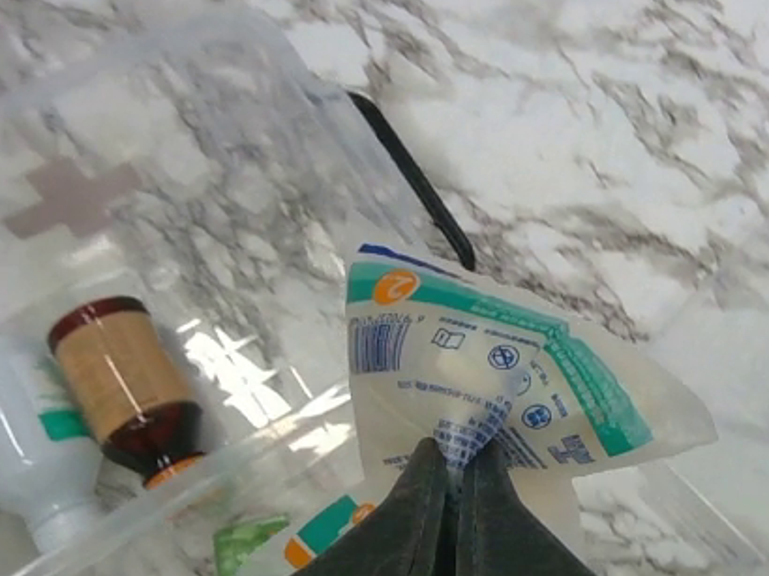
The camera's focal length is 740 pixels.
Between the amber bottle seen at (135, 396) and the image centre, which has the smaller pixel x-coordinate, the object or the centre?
the object
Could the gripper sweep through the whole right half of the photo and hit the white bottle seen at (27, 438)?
no
